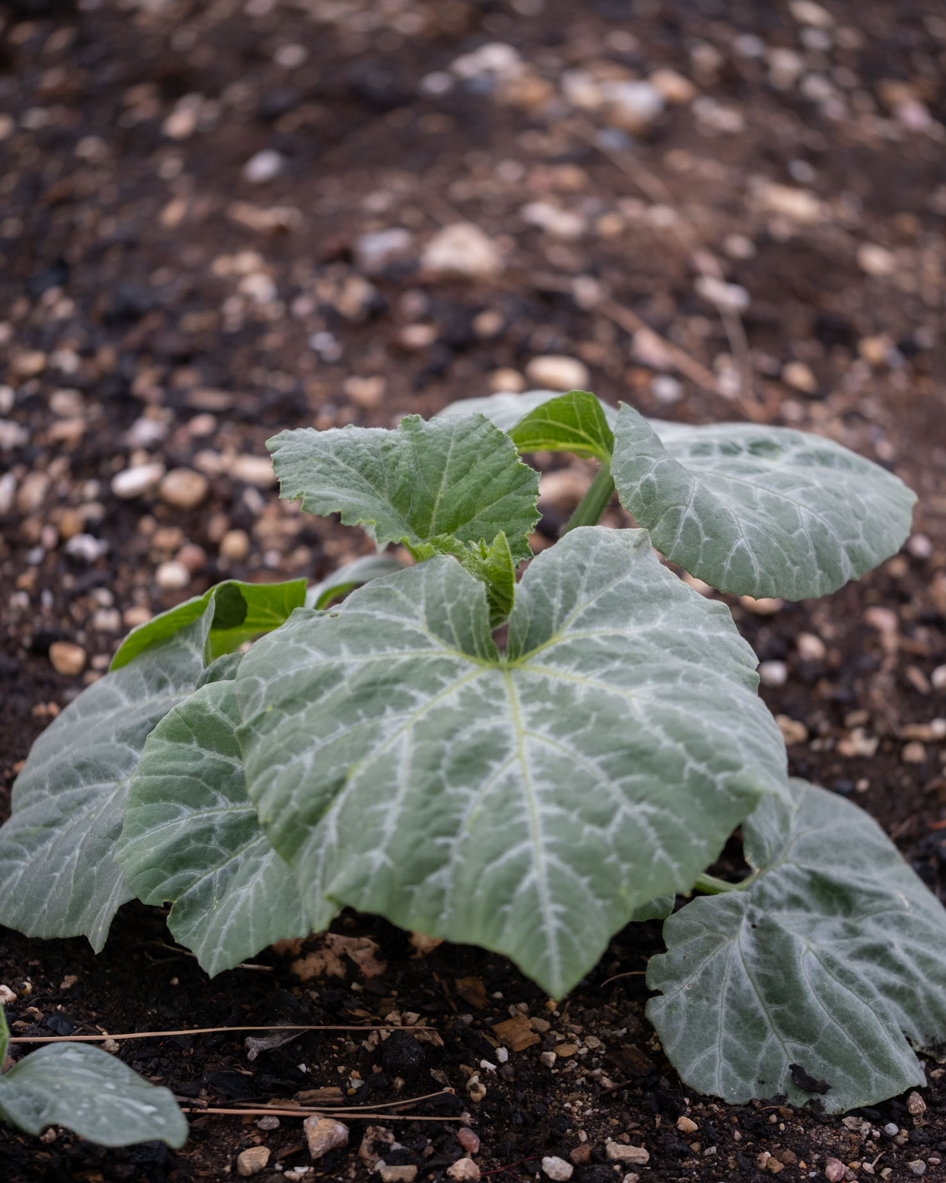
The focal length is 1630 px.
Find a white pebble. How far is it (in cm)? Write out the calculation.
Position in the image: (461, 252)
Edge pixels: (425, 249), (502, 257)
Apparent size = √((502 − 425)² + (257 − 249)²) = 77 px
Physical size ≈ 3.8 cm
Distance = focal length × physical size / apparent size = 1630 × 3.8 / 77 = 80.4 cm
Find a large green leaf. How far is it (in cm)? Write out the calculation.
Position in the image: (510, 750)
Edge pixels: (249, 774), (775, 726)
Apparent size = √((775 − 249)² + (774 − 726)²) = 528 px
Physical size ≈ 13.6 cm
Distance = focal length × physical size / apparent size = 1630 × 13.6 / 528 = 42.0 cm
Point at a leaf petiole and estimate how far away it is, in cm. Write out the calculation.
Position in the image: (593, 500)
Edge pixels: (564, 534), (610, 466)
Apparent size = √((610 − 564)² + (534 − 466)²) = 82 px
Physical size ≈ 2.8 cm
Distance = focal length × physical size / apparent size = 1630 × 2.8 / 82 = 55.7 cm
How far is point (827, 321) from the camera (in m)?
0.815
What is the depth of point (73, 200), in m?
0.841
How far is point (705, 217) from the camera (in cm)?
84.9
